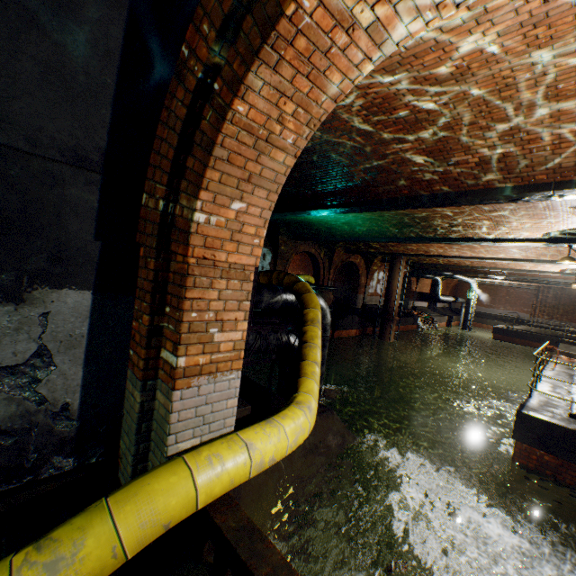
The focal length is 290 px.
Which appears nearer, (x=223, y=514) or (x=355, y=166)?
(x=223, y=514)

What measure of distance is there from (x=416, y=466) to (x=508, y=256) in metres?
10.2

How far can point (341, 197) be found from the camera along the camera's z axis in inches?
283

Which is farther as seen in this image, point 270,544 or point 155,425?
point 155,425

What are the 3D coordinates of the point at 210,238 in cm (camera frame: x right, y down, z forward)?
(-62, -39, 231)

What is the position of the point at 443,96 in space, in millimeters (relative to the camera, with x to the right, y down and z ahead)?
(1845, -2272, 3422)

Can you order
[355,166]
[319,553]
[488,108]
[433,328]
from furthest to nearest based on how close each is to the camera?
1. [433,328]
2. [355,166]
3. [488,108]
4. [319,553]

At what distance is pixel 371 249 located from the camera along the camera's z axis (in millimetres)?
17516

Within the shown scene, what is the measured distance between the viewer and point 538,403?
7.36m

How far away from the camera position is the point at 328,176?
6395 mm

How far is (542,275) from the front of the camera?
19344 millimetres

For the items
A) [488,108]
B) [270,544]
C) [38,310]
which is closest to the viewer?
[270,544]

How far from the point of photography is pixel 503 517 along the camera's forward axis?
6.82 metres

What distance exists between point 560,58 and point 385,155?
8.32 feet

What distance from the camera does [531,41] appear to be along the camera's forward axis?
253cm

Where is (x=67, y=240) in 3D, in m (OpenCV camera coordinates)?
(-1.71, -0.37, 2.24)

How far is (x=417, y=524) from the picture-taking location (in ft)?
30.7

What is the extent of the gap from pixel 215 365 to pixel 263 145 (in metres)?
1.87

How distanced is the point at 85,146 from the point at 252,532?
10.2 feet

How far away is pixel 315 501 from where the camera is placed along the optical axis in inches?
128

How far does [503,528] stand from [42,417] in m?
9.59

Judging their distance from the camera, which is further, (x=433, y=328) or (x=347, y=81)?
(x=433, y=328)

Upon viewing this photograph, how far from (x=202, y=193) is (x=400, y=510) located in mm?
12380
